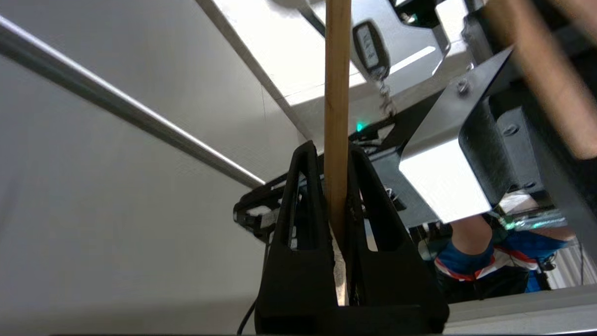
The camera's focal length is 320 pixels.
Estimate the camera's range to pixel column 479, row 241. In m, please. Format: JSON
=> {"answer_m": 1.060}
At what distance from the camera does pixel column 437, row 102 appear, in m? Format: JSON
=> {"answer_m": 0.266}
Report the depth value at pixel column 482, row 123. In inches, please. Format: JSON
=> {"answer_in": 9.9}
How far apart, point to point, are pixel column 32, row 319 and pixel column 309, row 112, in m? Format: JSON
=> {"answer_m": 1.048}
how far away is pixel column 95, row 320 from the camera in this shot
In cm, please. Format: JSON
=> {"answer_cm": 28.2}
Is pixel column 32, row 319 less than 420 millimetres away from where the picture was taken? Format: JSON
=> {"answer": true}
